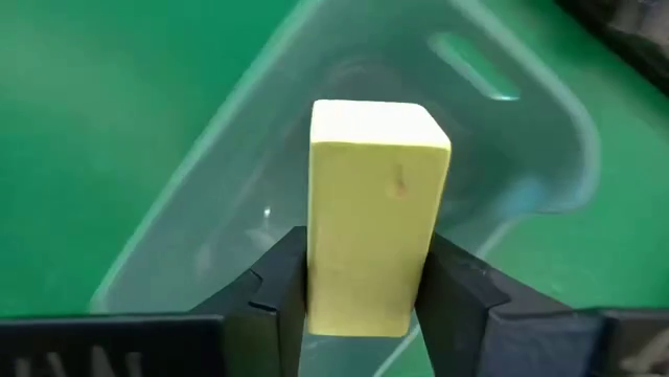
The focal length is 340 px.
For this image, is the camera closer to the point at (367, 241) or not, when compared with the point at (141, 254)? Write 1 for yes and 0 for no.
1
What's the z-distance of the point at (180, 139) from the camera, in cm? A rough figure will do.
About 16 cm.
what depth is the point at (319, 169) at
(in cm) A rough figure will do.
About 7 cm.
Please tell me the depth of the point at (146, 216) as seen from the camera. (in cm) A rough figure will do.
About 16 cm.
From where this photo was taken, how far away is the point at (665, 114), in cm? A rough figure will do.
About 16 cm.
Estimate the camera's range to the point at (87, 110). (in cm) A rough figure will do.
About 15 cm.
